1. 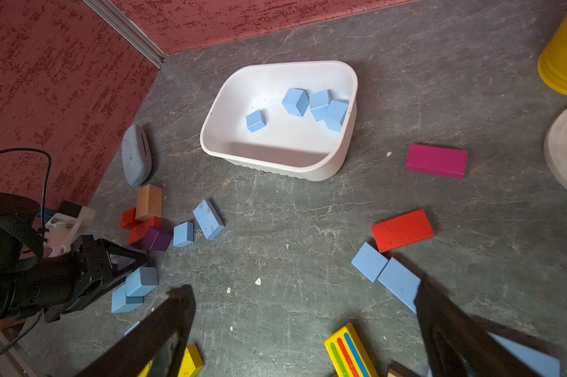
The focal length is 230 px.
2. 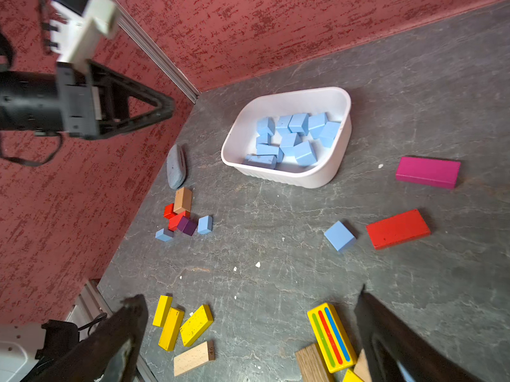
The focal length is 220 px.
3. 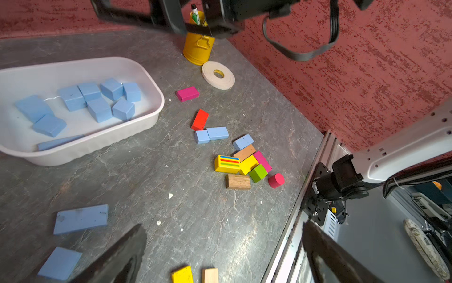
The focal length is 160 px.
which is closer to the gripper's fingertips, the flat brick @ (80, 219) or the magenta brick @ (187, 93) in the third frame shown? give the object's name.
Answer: The flat brick.
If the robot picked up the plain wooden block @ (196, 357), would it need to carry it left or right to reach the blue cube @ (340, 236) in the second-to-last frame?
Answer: Right.
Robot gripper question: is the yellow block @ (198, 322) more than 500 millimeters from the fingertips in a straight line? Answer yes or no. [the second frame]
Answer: No.
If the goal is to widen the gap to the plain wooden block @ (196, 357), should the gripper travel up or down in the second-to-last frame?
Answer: Up.
